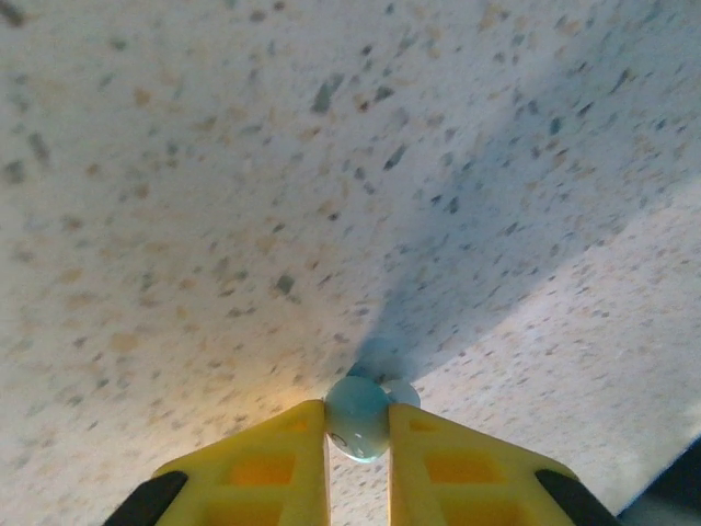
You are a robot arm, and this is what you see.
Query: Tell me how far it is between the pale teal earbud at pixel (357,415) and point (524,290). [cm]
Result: My estimate is 5.4 cm.
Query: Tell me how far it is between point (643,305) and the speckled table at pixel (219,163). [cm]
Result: My estimate is 15.0 cm.
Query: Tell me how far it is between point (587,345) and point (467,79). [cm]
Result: My estimate is 11.5 cm.
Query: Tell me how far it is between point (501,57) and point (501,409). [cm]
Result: My estimate is 11.5 cm.
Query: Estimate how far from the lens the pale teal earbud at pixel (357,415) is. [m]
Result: Around 0.086 m.
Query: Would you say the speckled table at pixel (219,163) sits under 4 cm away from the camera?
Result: nope
